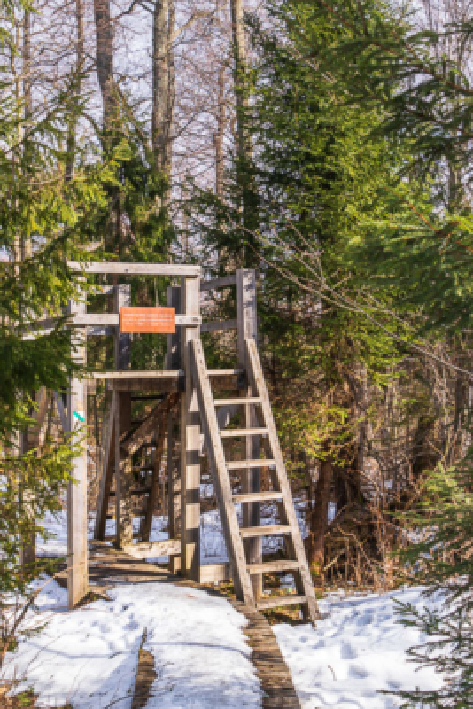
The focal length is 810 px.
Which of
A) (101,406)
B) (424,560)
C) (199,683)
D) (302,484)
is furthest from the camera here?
(101,406)

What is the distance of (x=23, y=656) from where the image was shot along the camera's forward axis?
6834mm

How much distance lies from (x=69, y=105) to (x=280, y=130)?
212 inches

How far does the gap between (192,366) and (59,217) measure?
10.2 feet

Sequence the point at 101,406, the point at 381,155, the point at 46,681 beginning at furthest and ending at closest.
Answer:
the point at 101,406 > the point at 381,155 > the point at 46,681

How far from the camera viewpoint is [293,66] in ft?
33.8

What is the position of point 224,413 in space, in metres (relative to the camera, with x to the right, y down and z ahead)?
(-0.15, 0.69, 9.43)

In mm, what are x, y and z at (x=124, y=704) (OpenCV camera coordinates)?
(-812, 2539, 5829)

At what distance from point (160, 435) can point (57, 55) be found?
9.61 m

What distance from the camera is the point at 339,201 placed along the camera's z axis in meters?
9.73

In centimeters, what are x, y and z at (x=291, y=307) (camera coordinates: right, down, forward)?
(71, -61, 1055)

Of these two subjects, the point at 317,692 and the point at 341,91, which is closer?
the point at 341,91

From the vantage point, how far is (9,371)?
4893 millimetres

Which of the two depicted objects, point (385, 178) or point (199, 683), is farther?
point (385, 178)

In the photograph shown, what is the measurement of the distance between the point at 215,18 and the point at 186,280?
40.7 feet

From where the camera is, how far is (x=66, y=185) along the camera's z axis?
552 centimetres

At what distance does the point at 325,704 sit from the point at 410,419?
18.9 ft

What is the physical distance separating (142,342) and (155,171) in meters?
2.76

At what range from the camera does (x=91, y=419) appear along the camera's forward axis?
1686 centimetres

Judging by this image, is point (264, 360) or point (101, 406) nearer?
point (264, 360)

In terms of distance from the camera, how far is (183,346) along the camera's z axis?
8.55m

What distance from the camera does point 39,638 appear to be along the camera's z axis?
7.10 metres

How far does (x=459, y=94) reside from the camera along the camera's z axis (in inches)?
143
